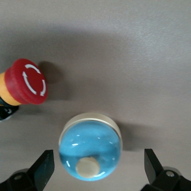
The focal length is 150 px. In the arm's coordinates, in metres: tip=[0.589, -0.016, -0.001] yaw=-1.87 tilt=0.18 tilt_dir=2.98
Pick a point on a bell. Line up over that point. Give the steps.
Bell: pixel (90, 149)
Spot straight below the gripper: (99, 152)
Gap right in the image ≈ -0.005 m
Gap up in the image ≈ 0.024 m
Image right, in the arm's axes = (cos(yaw), sin(yaw)) = (cos(-1.87), sin(-1.87)) = (-0.295, -0.956)
Image up, in the arm's axes = (-sin(yaw), cos(yaw)) = (0.956, -0.295)
Move = gap right × image right + gap up × image up = -0.005 × (-0.295, -0.956) + 0.024 × (0.956, -0.295) = (0.024, -0.002) m
New position = tip + move = (0.589, -0.016) + (0.024, -0.002) = (0.613, -0.018) m
Length of the move = √(0.024² + (-0.002)²) = 0.024 m
Already lined up (within 0.02 m)? 0.024 ≥ 0.02, so no
